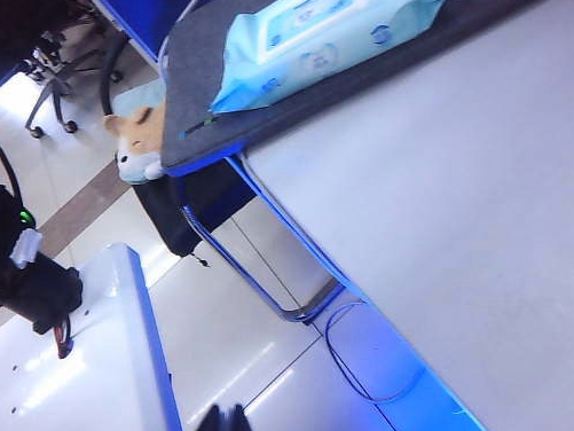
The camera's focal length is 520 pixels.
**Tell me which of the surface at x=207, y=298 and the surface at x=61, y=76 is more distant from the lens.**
The surface at x=61, y=76.

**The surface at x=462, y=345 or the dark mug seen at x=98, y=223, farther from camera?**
Not in frame.

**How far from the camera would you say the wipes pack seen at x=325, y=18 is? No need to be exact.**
0.46 meters.

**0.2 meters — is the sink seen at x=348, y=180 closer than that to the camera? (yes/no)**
Not in this picture.

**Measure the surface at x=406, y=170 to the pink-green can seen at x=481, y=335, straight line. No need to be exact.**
Not visible.

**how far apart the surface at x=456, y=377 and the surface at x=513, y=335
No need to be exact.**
0.04 meters.

